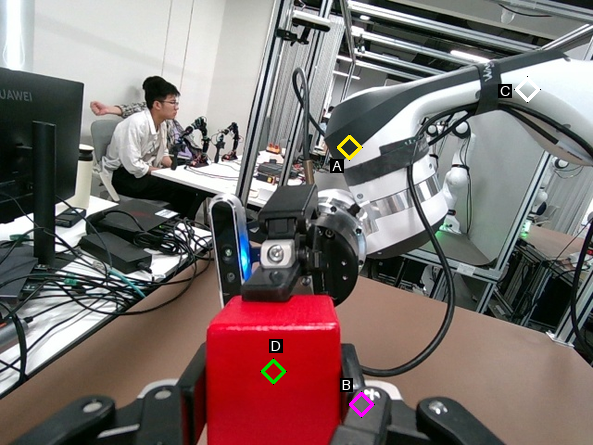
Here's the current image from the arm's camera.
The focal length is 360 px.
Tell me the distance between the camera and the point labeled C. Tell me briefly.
The camera is 360 millimetres from the point labeled C.

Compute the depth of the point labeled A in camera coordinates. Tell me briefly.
Approximately 375 millimetres.

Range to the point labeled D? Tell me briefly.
Approximately 128 millimetres.

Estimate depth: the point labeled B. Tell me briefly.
Looks like 109 millimetres.

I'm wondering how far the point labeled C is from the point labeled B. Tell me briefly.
Straight line: 381 millimetres.

